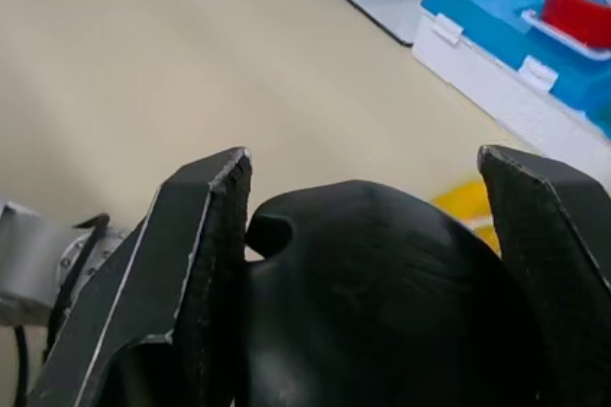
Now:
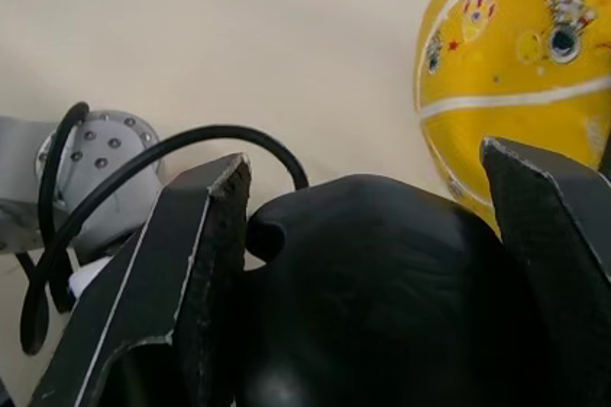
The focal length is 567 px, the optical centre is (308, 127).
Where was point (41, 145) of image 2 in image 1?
[64, 250]
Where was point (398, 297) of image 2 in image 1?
on the gripper
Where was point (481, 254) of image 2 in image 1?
on the gripper
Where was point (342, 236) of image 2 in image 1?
on the gripper
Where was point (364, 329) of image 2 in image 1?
on the gripper
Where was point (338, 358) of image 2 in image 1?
on the gripper
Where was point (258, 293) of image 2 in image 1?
on the gripper
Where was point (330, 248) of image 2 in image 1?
on the gripper
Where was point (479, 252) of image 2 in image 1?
on the gripper
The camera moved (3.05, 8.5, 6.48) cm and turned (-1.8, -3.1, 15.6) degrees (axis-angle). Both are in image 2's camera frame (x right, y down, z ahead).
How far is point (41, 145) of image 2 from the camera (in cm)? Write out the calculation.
Match in image 1: (64, 250)
Lens distortion: small
Without the rotation = (64, 250) rotated by (1.8, 3.1, -15.6) degrees = (139, 285)
Parallax in y = 285 − 145 = 140 px
Pixels from centre = 285 − 127 = 158 px
Depth = (focal length × move down − pixels from centre × move ahead) ÷ parallax = (567 × 8.5 − 158 × 6.48) ÷ 140 = (4819.5 − 1023.84) ÷ 140 = 3795.66 ÷ 140 = 27.1 cm
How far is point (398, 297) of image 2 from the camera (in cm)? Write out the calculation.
Match in image 1: it moves with the camera, so can't triangulate
Depth ≈ 7.0 cm
